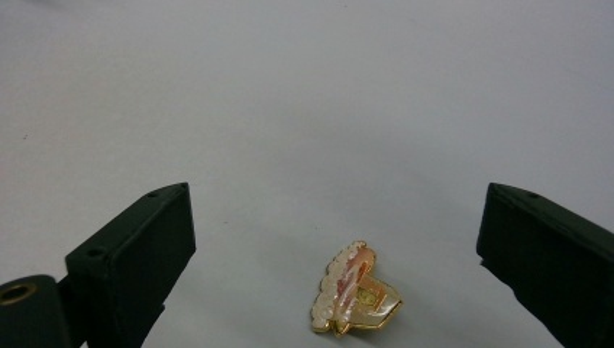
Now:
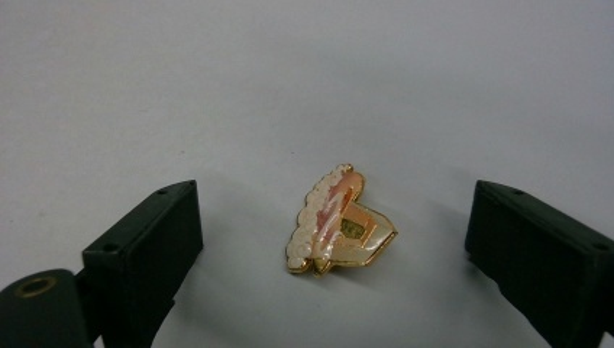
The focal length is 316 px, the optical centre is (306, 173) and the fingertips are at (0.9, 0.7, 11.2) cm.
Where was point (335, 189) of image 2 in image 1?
[352, 262]
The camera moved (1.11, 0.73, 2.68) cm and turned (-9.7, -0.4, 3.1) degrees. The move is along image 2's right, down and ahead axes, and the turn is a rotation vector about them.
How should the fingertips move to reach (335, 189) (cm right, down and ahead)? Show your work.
In image 1: (352, 262)
Lens distortion: small
Without the rotation = (352, 262) rotated by (9.7, 0.4, -3.1) degrees = (356, 204)
Parallax in x = 356 − 335 = 21 px
Pixels from centre = 356 − 306 = 50 px
Depth = (focal length × move right − pixels from centre × move ahead) ÷ parallax = (316 × 1.11 − 50 × 2.68) ÷ 21 = (350.76 − 134) ÷ 21 = 216.76 ÷ 21 = 10.3 cm
Right of the camera = (x − centre x) × depth ÷ focal length = (335 − 306) × 10.3 ÷ 316 = 0.9 cm
Down from the camera = (y − centre y) × depth ÷ focal length = (189 − 173) × 10.3 ÷ 316 = 0.5 cm
Offset = (right, down, depth) − fingertips = (0.9, 0.5, 10.3) − (0.9, 0.7, 11.2) = (0.0, -0.2, -0.9) cm
Would the fingertips close on that exact spot? yes
